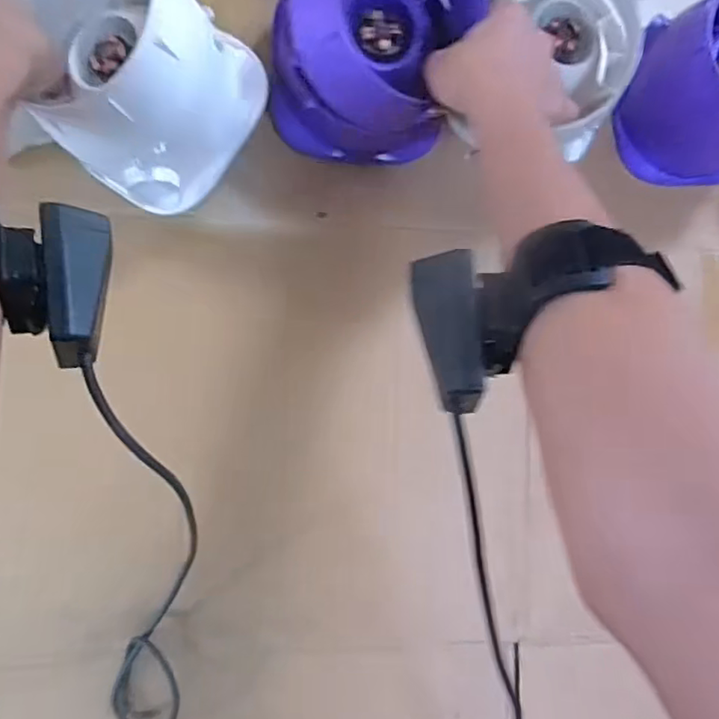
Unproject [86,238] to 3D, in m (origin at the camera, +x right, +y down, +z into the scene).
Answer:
(-0.125, -0.055, 0.266)

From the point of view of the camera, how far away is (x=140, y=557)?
47.8 centimetres

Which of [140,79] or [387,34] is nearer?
[140,79]

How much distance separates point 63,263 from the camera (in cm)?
25.4

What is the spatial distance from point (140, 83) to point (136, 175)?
6.3 centimetres

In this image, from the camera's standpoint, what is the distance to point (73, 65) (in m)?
0.376

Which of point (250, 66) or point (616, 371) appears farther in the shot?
point (250, 66)

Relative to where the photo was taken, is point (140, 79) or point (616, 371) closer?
point (616, 371)

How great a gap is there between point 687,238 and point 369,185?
0.961 feet

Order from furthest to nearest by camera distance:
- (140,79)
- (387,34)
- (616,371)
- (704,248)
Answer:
1. (704,248)
2. (387,34)
3. (140,79)
4. (616,371)

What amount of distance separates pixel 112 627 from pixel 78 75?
0.410 m

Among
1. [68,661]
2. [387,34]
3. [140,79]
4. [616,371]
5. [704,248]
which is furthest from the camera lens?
[704,248]

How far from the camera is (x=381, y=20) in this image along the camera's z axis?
1.306 ft

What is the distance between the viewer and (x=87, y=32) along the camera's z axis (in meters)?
0.380

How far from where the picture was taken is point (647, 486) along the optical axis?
0.620 feet

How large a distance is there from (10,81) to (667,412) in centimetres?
33.2

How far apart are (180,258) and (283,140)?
123mm

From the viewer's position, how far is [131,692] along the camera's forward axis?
0.418m

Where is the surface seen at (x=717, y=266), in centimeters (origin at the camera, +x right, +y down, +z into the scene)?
(32.1, -8.3, 51.1)

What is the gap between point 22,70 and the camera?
300 millimetres

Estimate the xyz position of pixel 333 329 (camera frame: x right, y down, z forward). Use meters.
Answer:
(-0.022, -0.025, 0.497)

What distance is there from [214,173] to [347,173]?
0.351ft

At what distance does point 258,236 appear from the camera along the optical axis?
0.468 meters
